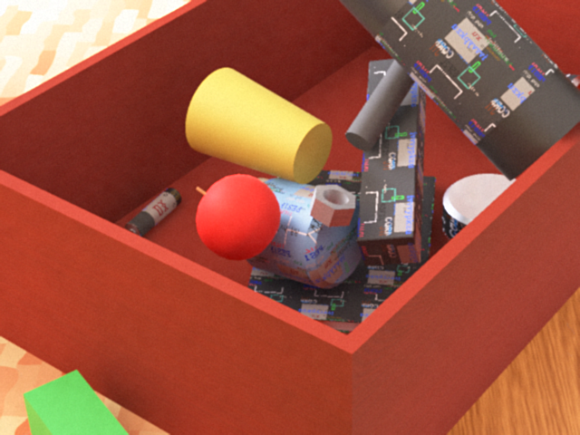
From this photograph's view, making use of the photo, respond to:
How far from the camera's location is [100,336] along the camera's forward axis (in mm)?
924

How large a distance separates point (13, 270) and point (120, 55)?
0.225 metres

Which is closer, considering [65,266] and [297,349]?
[297,349]

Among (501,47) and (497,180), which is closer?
(501,47)

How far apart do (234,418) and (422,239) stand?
30.3 cm

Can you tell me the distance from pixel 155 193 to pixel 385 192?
0.891ft

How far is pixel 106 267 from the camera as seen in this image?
871mm

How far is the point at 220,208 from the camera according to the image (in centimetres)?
94.6

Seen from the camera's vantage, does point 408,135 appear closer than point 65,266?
No

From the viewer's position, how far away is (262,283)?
104.9cm

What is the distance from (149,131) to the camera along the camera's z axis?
1142 millimetres

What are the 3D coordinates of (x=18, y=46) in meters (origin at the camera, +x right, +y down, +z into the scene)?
(-0.316, -0.199, 1.443)

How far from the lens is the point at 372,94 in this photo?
1040mm

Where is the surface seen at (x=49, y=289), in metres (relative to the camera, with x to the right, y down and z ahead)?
(-0.182, 0.055, 0.937)

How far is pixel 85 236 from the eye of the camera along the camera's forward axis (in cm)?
86.8

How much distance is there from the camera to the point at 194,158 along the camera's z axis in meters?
1.211

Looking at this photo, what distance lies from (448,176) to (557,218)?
0.249 meters
